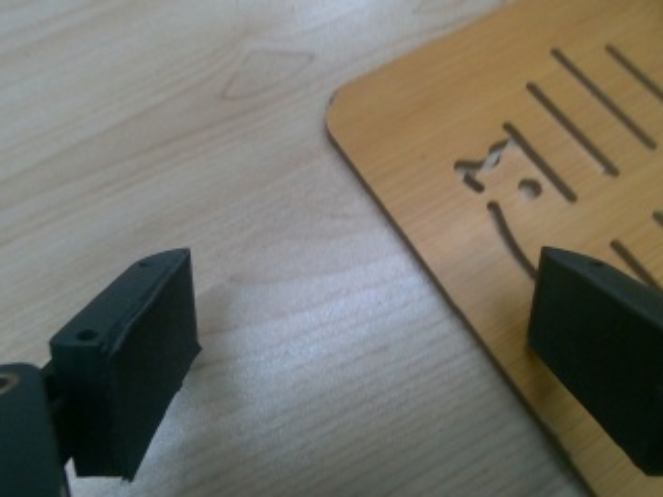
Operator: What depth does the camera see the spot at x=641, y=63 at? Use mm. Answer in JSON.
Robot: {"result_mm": 137}
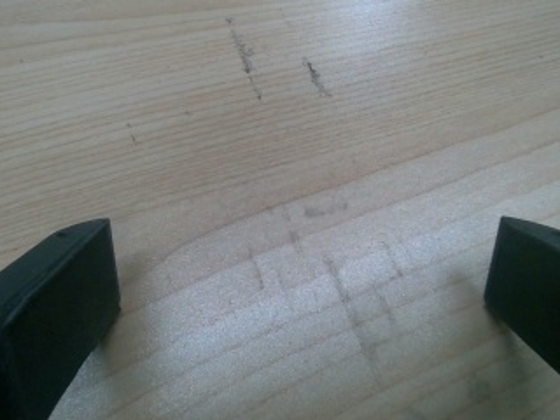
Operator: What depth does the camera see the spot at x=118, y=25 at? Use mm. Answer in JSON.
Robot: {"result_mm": 140}
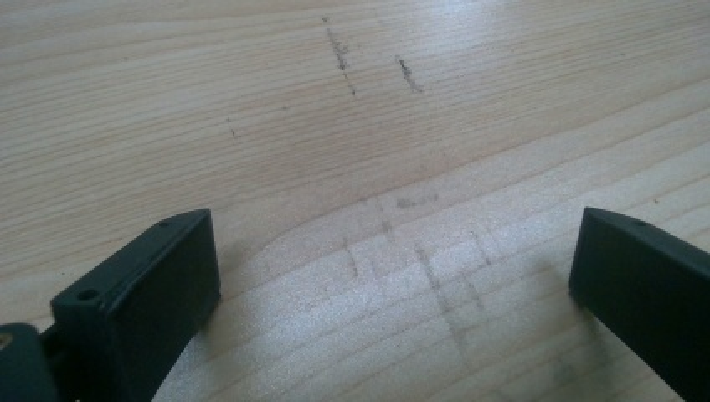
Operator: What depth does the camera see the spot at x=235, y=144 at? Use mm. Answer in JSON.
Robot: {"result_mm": 118}
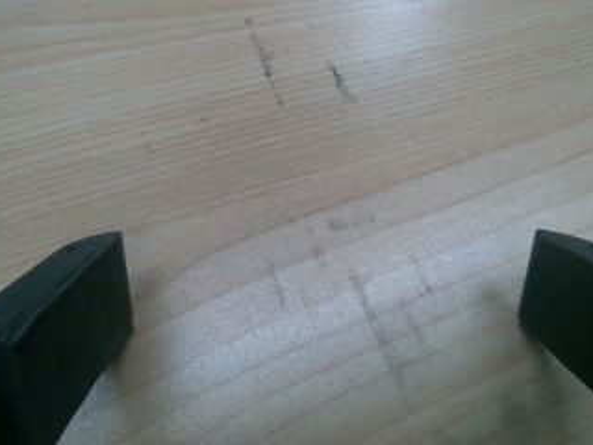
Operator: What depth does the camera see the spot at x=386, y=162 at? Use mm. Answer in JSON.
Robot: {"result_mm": 118}
